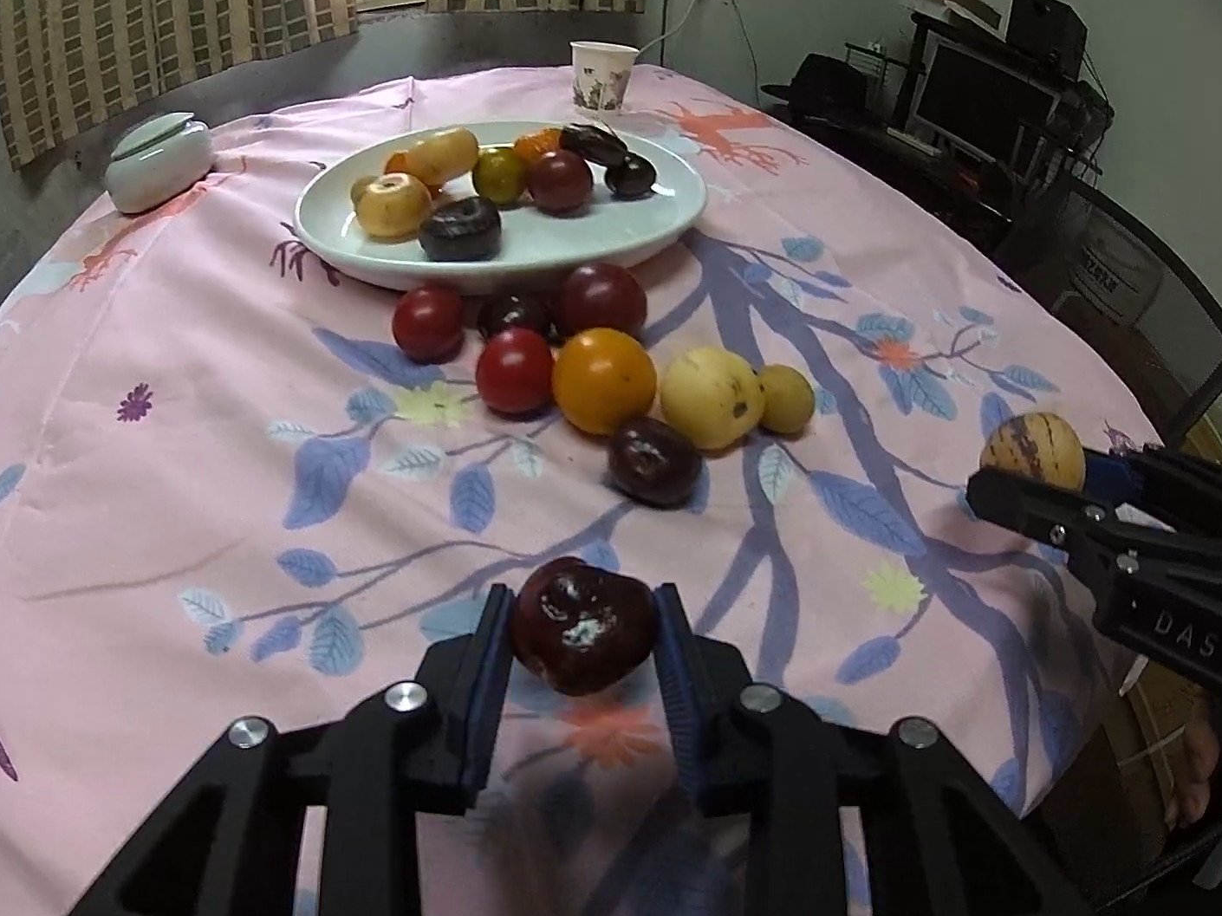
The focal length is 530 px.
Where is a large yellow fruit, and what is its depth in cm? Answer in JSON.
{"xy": [712, 398], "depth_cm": 17.6}
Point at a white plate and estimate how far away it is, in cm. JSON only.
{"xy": [612, 230], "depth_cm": 29.8}
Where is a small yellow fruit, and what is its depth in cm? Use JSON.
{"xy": [789, 402], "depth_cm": 19.2}
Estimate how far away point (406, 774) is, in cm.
6.5
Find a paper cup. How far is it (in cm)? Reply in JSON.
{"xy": [602, 66], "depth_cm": 44.0}
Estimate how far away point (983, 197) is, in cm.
71.0
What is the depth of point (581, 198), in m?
0.30
